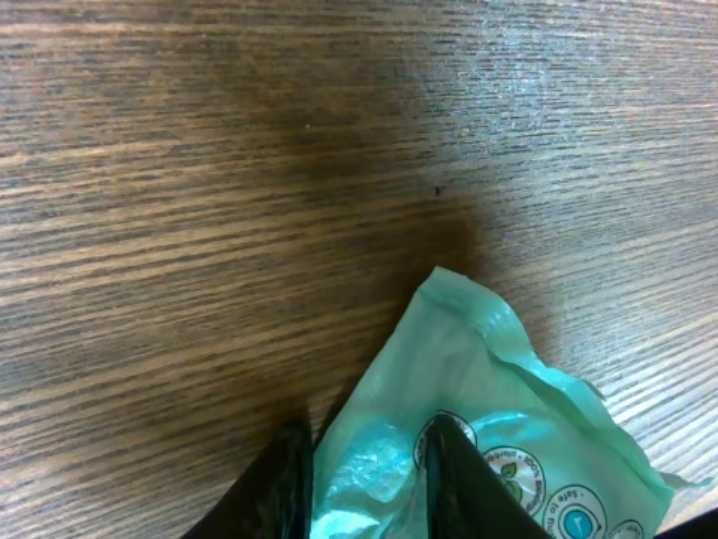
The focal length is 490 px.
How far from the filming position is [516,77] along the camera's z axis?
0.300 ft

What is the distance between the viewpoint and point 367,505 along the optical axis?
0.311 feet

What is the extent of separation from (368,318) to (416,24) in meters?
0.053

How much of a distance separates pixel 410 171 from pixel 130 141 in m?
0.046

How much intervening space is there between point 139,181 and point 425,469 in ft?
0.234

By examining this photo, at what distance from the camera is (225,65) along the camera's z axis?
0.069 metres

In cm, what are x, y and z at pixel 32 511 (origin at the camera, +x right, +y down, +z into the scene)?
(-5.3, 3.9, 7.9)

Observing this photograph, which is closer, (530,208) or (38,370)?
(38,370)

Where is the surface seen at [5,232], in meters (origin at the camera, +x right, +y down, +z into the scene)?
(-0.046, -0.005, 0.064)

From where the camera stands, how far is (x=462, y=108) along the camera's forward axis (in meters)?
0.089

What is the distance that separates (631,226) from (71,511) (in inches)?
5.34

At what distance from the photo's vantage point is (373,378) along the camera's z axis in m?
0.097

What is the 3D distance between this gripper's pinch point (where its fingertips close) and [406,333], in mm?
23

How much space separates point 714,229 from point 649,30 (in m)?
0.070

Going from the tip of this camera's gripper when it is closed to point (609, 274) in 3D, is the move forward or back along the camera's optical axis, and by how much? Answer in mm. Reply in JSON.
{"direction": "forward", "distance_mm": 30}

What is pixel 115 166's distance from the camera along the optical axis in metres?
0.067

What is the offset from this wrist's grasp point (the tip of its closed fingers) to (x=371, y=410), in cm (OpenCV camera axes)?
(0.1, -0.6, 0.1)

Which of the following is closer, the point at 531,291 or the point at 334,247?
the point at 334,247

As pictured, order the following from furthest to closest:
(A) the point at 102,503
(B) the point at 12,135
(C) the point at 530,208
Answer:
1. (C) the point at 530,208
2. (A) the point at 102,503
3. (B) the point at 12,135

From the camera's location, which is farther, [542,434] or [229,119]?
[542,434]

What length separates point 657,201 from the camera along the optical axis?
0.406 feet

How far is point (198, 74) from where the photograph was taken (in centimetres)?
6.8

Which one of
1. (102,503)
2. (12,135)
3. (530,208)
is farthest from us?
(530,208)

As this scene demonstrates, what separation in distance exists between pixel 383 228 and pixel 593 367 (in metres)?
0.086

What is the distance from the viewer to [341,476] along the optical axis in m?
0.095

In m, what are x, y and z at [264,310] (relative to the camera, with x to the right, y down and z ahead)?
(-0.016, 0.007, 0.085)

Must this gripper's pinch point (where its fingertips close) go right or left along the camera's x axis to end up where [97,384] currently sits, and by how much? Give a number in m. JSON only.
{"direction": "left", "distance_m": 0.042}
